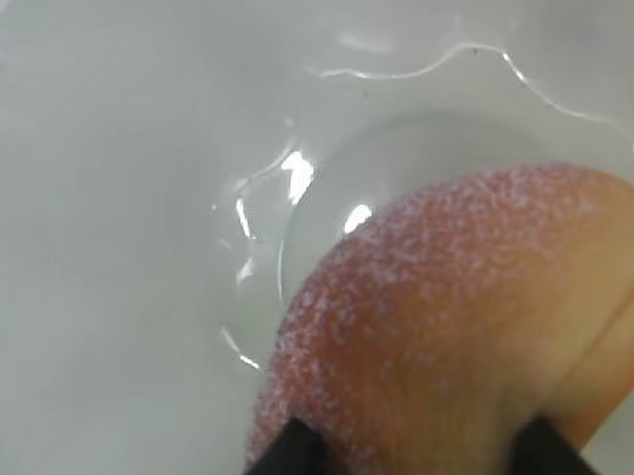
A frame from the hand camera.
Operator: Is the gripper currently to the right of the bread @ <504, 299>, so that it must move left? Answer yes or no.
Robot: no
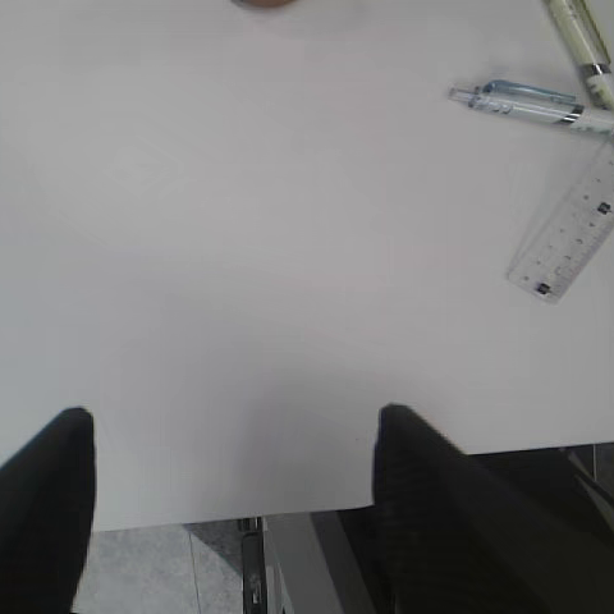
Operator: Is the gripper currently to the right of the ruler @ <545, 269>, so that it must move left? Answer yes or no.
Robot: no
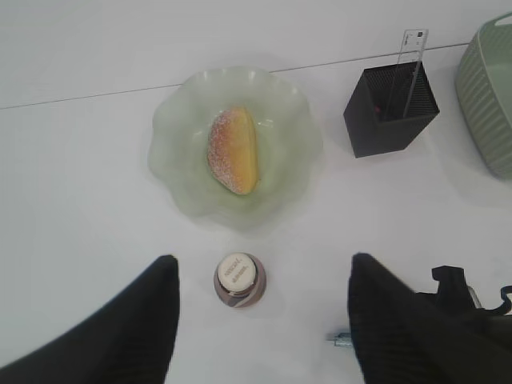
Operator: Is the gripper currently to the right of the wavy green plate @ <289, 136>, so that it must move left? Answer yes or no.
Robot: no
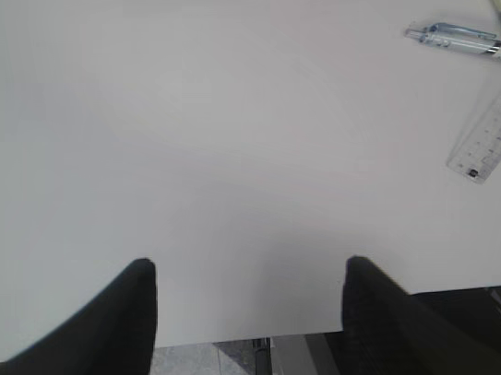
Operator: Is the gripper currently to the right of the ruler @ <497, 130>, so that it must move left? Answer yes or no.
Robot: no
